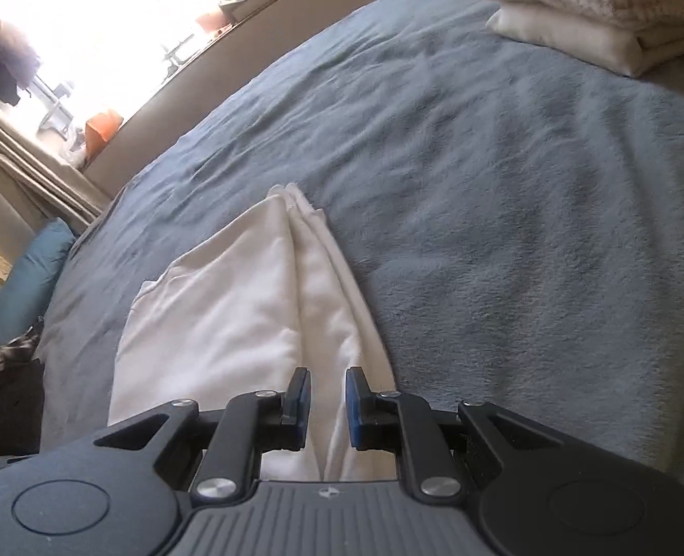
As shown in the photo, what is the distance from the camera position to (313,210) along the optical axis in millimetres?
316

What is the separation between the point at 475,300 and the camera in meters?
0.20

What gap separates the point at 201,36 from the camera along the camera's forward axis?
1686 mm

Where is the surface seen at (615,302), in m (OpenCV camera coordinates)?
(0.132, 0.011, 0.151)

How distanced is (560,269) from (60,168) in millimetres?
2080

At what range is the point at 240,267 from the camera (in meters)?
0.30

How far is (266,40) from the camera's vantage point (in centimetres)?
140.9

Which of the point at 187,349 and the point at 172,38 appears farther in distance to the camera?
the point at 172,38

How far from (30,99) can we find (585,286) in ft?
8.99

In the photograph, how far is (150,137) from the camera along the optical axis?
5.267ft

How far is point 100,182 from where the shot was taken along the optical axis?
1694mm

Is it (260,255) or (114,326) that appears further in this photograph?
(114,326)

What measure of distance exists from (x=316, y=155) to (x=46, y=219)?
1765mm

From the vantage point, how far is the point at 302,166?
407mm

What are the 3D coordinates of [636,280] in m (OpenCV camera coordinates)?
(0.144, 0.000, 0.148)

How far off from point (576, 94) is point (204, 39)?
6.713 feet

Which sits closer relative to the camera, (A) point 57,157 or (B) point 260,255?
(B) point 260,255

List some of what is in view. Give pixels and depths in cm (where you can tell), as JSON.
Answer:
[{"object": "garment", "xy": [251, 303], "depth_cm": 26.6}, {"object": "bright window", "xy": [127, 0]}, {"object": "teal pillow", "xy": [24, 283], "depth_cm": 88.4}]
